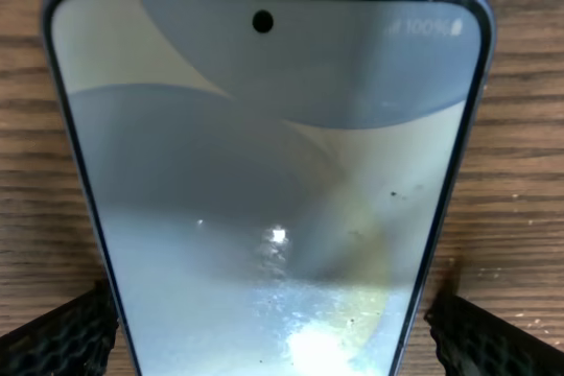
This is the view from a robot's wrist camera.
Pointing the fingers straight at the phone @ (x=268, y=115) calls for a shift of 0.001 m left and 0.056 m up.
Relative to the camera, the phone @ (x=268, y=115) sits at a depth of 0.066 m.
